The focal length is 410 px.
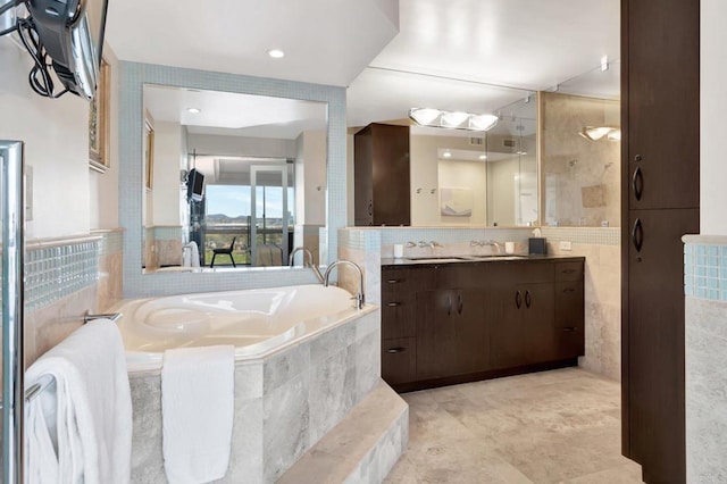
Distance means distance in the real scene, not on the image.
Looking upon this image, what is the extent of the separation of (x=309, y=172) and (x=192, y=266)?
1.16 meters

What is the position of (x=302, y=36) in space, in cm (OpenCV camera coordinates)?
(-35, -120, 238)

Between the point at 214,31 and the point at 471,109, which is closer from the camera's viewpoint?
the point at 214,31

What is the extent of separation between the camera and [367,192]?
11.6 ft

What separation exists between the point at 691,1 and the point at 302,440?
237 centimetres

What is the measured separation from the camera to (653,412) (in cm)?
174

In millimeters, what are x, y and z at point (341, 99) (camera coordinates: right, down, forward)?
(-180, -1159, 3324)

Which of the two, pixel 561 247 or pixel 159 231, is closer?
pixel 159 231

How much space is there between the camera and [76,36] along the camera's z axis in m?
0.87

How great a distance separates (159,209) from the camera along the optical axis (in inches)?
117

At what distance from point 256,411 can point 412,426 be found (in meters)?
1.27

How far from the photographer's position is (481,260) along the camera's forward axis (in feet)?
10.4

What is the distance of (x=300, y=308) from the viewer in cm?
299

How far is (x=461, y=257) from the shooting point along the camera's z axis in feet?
12.2

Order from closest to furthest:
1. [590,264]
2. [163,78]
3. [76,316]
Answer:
[76,316]
[163,78]
[590,264]

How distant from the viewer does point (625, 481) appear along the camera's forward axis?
1.92 metres

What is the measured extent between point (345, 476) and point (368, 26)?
87.9 inches

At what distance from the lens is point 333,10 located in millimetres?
2104

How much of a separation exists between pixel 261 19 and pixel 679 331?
2.43m

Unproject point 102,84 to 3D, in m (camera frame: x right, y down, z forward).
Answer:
(-1.50, -0.90, 2.35)

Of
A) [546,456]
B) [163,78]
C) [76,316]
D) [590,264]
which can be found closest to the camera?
[76,316]

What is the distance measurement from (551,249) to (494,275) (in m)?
1.07

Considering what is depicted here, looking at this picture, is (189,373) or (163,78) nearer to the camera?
(189,373)
